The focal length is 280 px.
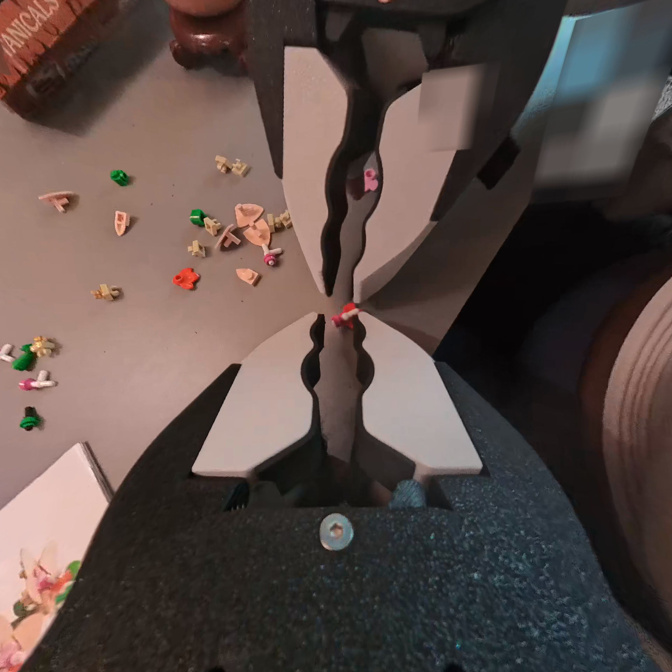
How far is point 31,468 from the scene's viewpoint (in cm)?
17.1

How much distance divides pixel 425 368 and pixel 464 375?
0.624 ft

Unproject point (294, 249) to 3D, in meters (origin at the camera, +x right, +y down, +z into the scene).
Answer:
(-0.025, -0.054, 0.176)

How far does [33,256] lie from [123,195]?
7.9 cm

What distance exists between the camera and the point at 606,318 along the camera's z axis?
7.41 inches

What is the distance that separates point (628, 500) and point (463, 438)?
0.135 m

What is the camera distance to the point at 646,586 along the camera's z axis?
127 mm

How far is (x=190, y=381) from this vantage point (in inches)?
6.61

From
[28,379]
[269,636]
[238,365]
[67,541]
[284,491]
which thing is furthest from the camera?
[28,379]

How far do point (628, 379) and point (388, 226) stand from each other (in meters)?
0.148

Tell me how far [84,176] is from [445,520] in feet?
1.004

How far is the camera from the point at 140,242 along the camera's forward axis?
194 millimetres

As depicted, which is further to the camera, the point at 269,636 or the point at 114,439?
the point at 114,439

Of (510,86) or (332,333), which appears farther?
(332,333)

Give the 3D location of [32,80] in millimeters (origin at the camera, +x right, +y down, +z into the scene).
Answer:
(-221, -186, 207)

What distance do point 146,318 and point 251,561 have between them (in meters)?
0.179

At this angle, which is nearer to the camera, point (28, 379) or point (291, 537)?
point (291, 537)

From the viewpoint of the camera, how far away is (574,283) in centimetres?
25.1

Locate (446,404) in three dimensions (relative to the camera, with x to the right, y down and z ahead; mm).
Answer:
(31, 19, 79)

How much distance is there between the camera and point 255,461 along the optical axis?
6.6cm

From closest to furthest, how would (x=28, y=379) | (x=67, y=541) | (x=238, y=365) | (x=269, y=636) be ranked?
(x=269, y=636)
(x=238, y=365)
(x=67, y=541)
(x=28, y=379)

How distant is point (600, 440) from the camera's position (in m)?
0.157

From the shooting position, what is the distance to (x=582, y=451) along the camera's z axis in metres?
0.169
